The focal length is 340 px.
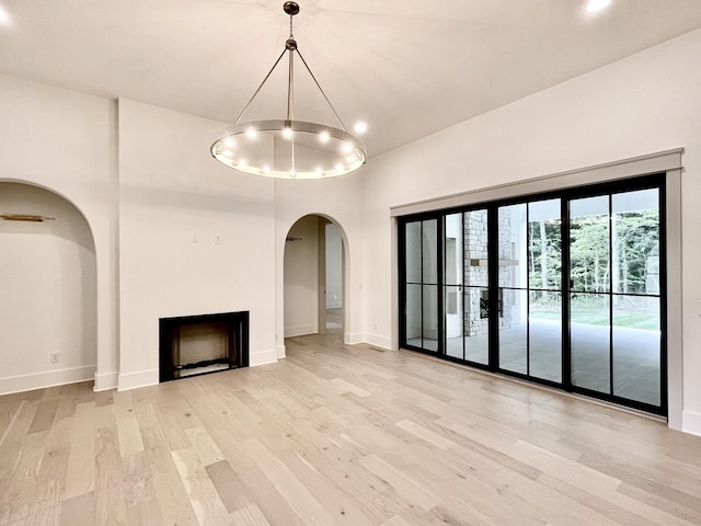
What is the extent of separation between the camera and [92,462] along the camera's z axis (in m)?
2.51

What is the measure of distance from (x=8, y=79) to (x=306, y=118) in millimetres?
3197

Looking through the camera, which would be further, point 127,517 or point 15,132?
point 15,132

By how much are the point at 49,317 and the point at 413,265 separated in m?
5.01

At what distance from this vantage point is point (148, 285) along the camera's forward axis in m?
4.16

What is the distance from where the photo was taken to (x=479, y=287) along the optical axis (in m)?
4.67

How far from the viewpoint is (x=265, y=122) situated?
231 centimetres

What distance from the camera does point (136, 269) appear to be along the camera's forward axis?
409cm

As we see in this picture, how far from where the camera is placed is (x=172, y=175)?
4.37 m

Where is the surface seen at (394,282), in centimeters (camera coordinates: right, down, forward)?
(76, 33, 580)

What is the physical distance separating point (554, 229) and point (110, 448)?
15.8ft

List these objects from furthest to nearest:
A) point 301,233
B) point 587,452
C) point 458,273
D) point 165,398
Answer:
point 301,233 > point 458,273 > point 165,398 > point 587,452

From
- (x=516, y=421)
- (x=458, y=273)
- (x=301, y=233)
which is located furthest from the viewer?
(x=301, y=233)

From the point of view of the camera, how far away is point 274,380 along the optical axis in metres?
4.29

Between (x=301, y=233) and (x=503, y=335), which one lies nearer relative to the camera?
(x=503, y=335)

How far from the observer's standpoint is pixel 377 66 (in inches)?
134

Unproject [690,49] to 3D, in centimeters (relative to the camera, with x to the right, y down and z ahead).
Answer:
(289, -181, 288)

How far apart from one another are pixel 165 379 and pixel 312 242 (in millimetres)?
3945

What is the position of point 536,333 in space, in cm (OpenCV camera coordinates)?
(223, 85, 408)

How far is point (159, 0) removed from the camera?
2.55m

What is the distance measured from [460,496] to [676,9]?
12.9 feet

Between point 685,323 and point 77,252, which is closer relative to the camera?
point 685,323

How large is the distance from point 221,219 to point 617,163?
4612 mm
